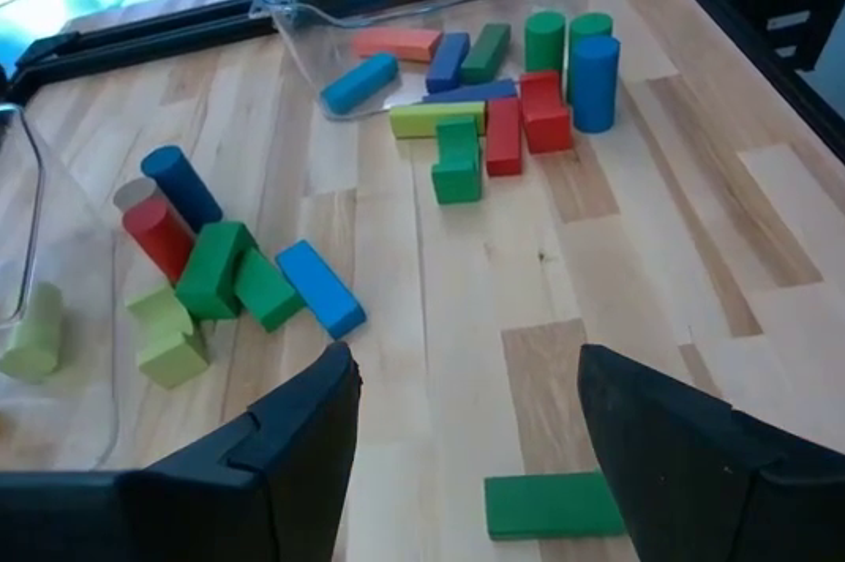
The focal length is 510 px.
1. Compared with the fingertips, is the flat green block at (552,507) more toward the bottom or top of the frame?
bottom
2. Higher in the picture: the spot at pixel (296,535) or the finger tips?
the finger tips
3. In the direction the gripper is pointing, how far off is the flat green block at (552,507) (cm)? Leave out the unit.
7.6
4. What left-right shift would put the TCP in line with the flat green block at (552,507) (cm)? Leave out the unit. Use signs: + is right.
+4.5
